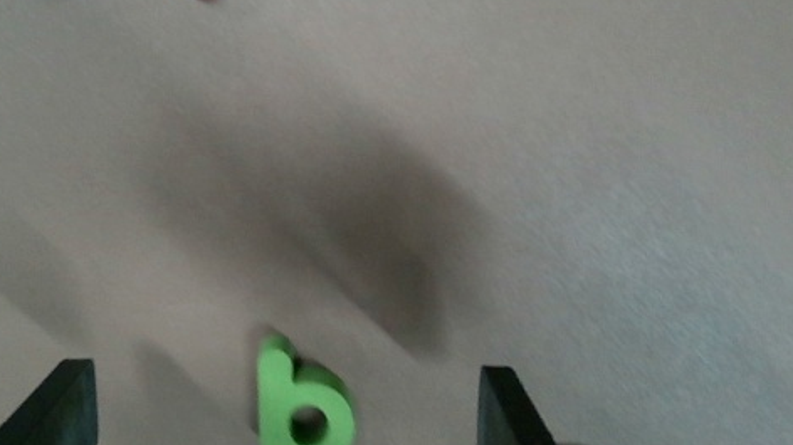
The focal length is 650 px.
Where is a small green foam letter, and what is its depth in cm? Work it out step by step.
Pixel: (299, 393)
Edges: (260, 401), (350, 398)
Size in pixels = √((350 − 260)² + (401 − 398)²) = 90 px
Physical size ≈ 2.3 cm
Depth = focal length × physical size ÷ size in pixels = 650 × 2.3 ÷ 90 = 16.6 cm
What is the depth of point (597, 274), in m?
0.161
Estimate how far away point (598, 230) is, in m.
0.159
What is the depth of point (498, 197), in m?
0.159
